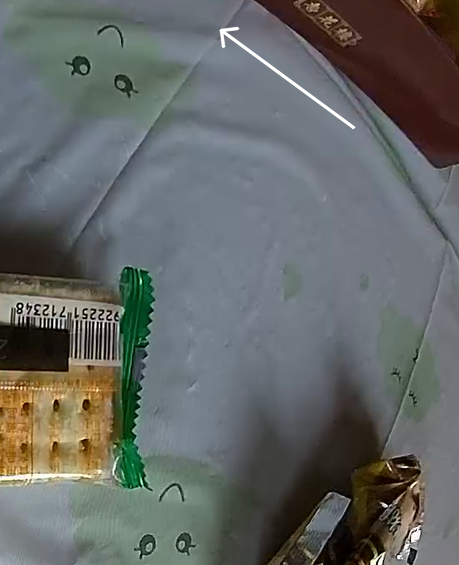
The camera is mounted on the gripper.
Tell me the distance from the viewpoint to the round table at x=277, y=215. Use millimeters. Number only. 182
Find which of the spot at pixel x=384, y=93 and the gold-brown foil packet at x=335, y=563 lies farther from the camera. spot at pixel x=384, y=93
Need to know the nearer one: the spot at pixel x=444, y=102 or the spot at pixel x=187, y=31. spot at pixel x=187, y=31
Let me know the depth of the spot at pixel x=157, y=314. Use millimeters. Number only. 145
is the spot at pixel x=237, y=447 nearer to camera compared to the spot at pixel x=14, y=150 No
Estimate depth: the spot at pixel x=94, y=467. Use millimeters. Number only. 108
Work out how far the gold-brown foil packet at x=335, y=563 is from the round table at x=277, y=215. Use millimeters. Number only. 120
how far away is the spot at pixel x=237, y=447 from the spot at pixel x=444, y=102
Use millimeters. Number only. 192
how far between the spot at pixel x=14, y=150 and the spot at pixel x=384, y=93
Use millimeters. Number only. 187
